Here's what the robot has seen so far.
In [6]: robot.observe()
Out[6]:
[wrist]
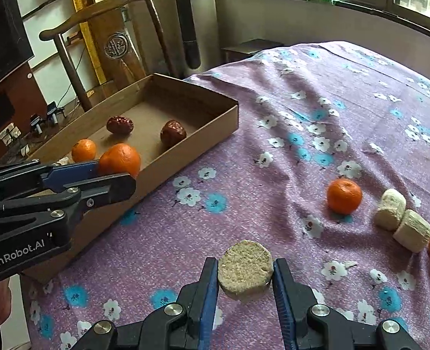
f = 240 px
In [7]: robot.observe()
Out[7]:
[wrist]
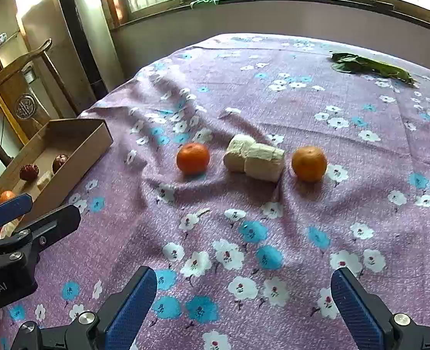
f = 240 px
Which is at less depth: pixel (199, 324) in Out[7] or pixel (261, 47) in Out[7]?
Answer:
Pixel (199, 324) in Out[7].
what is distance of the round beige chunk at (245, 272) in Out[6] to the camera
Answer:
105 mm.
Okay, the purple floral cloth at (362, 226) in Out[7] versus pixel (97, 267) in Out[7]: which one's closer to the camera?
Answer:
The purple floral cloth at (362, 226) in Out[7].
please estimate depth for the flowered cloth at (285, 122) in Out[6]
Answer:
292 mm.
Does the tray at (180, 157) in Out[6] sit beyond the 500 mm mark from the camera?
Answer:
No.
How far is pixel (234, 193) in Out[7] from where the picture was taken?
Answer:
219 mm.
